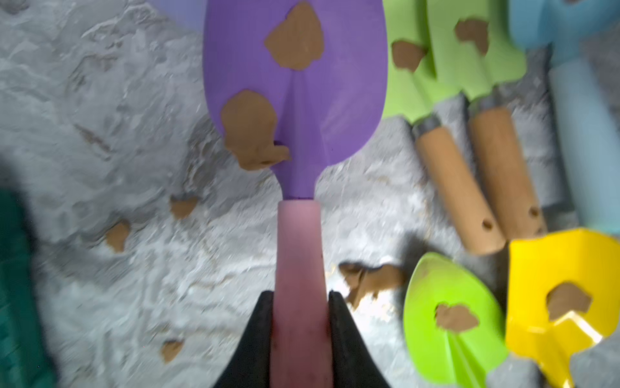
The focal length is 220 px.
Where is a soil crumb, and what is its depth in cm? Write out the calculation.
Location: (294, 43)
Endpoints: (272, 56), (320, 23)
Apparent size = √((320 - 272)² + (56 - 23)²) = 58 px
Actual size ≈ 2.3 cm
Distance from the camera = focal length × actual size / apparent size = 220 × 2.3 / 58 = 8.7 cm
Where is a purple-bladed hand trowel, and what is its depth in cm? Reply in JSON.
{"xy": [325, 100], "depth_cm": 9.0}
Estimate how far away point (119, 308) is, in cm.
20.5
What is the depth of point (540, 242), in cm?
14.0
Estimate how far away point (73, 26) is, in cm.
20.2
